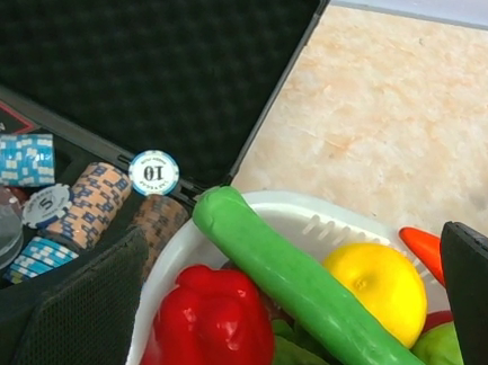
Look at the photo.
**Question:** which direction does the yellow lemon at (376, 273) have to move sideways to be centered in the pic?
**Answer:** Left

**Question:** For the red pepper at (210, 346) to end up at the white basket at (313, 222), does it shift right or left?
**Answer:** Right

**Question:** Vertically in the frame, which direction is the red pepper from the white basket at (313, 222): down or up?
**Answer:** Down

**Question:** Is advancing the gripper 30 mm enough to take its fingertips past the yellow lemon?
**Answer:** No

